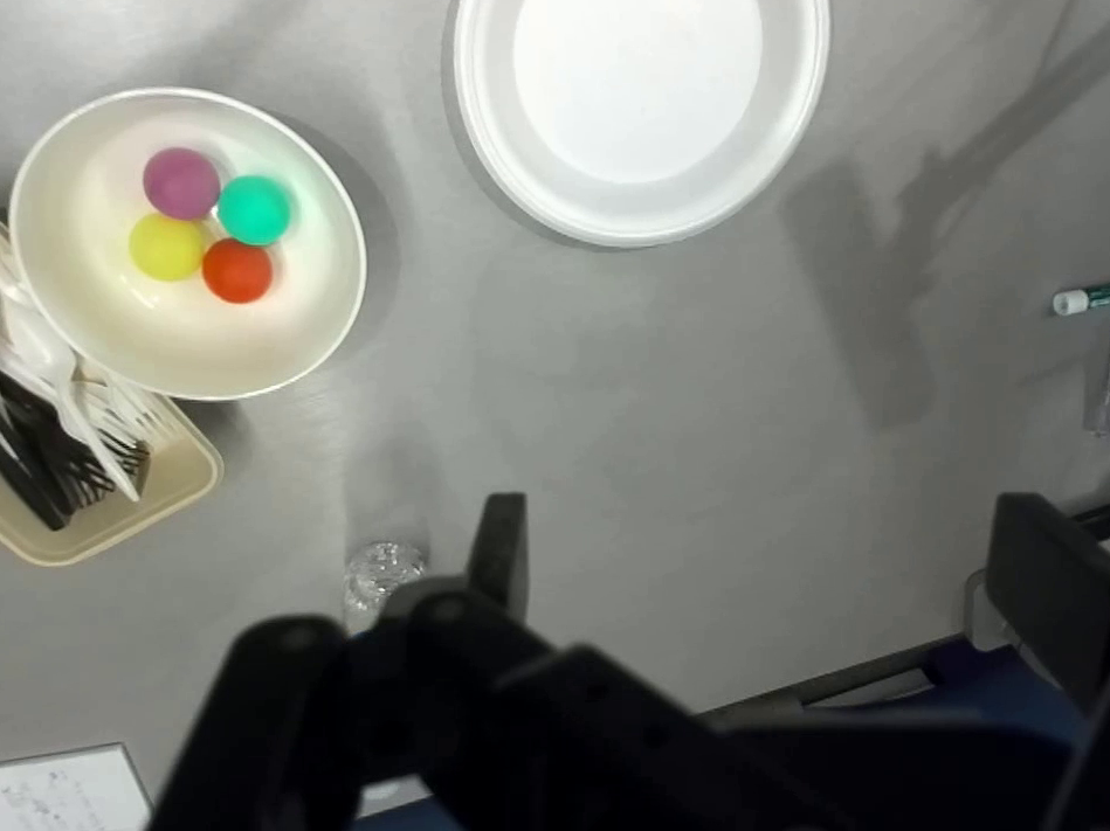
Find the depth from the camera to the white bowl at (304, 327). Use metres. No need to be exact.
0.52 m

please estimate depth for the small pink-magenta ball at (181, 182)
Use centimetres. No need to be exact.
47 cm

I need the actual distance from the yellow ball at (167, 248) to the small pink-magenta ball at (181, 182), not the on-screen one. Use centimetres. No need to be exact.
4 cm

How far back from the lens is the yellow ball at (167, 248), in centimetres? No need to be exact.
49 cm

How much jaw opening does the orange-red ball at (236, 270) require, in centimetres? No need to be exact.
4 cm

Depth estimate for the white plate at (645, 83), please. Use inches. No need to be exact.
21 in

